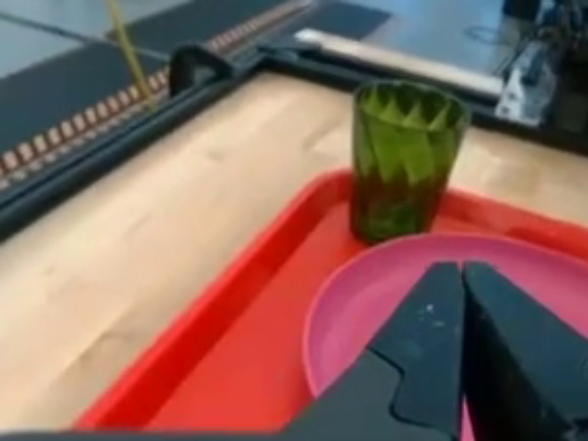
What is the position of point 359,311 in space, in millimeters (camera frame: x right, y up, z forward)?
(43, -58, 432)

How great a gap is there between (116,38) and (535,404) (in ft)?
10.53

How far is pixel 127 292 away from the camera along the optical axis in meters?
0.46

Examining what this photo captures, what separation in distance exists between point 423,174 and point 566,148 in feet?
0.98

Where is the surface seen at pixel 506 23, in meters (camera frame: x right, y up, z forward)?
(1.226, 1.138, 3.690)

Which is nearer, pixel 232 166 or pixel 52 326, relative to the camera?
pixel 52 326

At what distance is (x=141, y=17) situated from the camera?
10.414 feet

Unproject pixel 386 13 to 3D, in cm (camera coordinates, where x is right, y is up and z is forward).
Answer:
(51.4, 114.9, 363.5)

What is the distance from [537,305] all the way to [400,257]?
385 mm

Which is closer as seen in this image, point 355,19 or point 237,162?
point 237,162

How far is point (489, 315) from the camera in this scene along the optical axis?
0.270 ft

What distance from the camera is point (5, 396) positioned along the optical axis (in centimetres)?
38.6

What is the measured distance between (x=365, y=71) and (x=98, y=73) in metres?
2.13

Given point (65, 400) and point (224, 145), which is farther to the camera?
point (224, 145)

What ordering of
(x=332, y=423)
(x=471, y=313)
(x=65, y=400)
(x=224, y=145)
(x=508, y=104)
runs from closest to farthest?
(x=332, y=423) → (x=471, y=313) → (x=65, y=400) → (x=224, y=145) → (x=508, y=104)

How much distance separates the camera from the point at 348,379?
6.9 centimetres

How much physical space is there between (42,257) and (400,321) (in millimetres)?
443

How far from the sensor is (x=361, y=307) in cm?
43.4

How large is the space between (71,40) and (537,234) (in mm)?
2824

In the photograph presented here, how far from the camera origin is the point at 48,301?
45.1cm

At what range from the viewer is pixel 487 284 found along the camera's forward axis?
9.3 cm

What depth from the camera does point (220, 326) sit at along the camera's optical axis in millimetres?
428

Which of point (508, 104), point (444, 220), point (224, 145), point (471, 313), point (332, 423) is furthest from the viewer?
point (508, 104)
